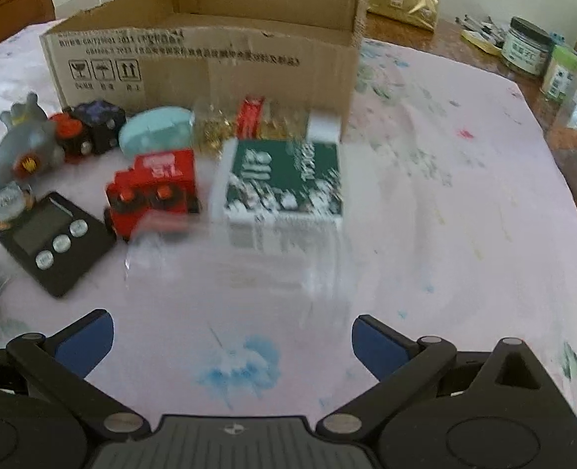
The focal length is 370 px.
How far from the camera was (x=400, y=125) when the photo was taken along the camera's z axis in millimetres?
295

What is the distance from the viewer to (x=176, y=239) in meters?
0.201

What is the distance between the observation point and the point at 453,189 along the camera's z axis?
0.821ft

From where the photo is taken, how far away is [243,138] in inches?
7.85

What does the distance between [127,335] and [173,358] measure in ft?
0.085

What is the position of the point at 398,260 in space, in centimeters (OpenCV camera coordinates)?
(6.3, 1.5, 20.5)

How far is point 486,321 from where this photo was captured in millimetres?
185

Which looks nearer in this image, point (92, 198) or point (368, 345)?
point (368, 345)

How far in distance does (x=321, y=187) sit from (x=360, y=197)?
0.065 metres

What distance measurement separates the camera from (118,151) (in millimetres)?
244

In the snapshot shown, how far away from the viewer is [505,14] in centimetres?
105.1

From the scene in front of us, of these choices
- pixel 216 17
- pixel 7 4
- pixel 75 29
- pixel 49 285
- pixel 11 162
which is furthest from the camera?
pixel 7 4

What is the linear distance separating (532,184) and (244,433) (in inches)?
12.36

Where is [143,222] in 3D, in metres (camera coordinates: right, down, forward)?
(-0.076, -0.006, 0.184)

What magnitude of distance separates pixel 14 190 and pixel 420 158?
29.3cm

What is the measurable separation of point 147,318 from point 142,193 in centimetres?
6.6

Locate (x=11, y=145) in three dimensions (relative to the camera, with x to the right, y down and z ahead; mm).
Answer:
(-181, -59, 190)

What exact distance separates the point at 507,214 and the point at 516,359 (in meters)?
0.199

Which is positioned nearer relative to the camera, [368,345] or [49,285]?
[368,345]

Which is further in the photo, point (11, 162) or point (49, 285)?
point (11, 162)

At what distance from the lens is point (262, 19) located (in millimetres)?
412

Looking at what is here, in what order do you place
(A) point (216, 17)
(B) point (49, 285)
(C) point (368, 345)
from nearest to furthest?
(C) point (368, 345)
(B) point (49, 285)
(A) point (216, 17)

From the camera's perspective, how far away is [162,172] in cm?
19.5
